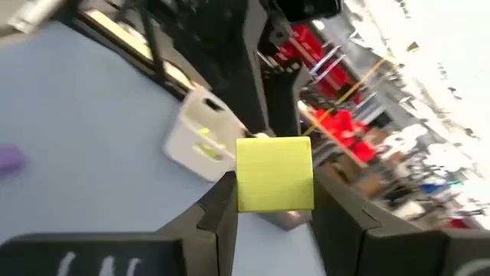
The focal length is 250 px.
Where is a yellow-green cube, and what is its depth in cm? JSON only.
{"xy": [274, 173], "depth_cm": 10.4}
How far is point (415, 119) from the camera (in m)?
4.00
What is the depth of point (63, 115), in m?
0.35
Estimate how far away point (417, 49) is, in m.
3.65
